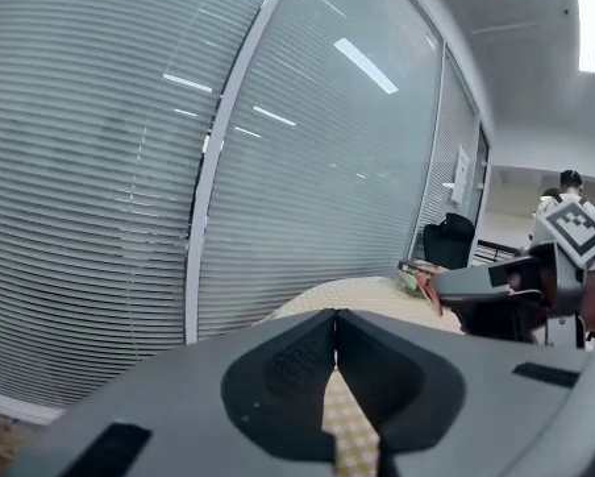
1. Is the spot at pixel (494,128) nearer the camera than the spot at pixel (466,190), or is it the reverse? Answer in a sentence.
The spot at pixel (466,190) is nearer the lens.
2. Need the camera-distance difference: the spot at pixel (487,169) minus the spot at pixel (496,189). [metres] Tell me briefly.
Close to -0.58 metres.
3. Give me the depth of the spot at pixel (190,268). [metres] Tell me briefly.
0.51 metres or so.
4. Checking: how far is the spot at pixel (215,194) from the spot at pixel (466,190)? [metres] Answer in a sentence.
My estimate is 2.08 metres.
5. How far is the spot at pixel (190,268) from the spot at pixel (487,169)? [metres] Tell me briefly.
Best guess: 3.45 metres.
